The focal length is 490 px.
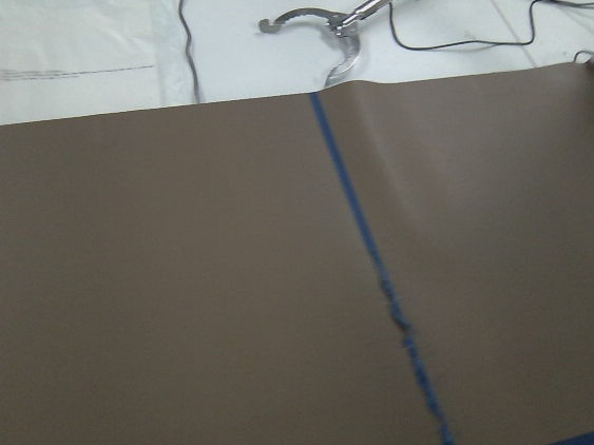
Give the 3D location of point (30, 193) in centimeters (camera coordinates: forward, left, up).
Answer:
(45.0, 24.7, 2.7)

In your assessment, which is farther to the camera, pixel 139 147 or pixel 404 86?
pixel 404 86

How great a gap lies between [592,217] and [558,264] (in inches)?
2.96

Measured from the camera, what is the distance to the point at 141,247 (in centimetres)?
43.9

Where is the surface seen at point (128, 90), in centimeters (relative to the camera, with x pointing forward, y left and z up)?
(65.0, 22.6, 17.7)

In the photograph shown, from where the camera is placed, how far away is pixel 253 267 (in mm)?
443

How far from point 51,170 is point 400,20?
575 mm

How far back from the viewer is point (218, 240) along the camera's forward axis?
451mm

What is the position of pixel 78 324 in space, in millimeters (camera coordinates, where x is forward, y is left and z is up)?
(402, 180, -84)

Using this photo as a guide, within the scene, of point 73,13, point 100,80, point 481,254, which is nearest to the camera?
point 481,254

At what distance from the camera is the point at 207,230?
454 mm

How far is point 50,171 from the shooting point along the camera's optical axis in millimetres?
462

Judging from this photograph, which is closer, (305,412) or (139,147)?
(305,412)

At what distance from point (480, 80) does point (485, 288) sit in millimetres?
266

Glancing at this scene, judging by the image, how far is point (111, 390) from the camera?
38.2cm

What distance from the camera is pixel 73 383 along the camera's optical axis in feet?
1.25

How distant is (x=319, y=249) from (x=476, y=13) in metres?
0.58

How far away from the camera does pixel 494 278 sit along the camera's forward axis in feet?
1.53

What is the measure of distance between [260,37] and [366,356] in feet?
1.66

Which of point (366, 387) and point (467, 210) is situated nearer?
point (366, 387)

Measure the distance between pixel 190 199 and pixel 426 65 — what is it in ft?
1.49

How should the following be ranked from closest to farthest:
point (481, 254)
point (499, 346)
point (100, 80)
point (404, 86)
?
1. point (499, 346)
2. point (481, 254)
3. point (404, 86)
4. point (100, 80)

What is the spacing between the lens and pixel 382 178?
505 mm
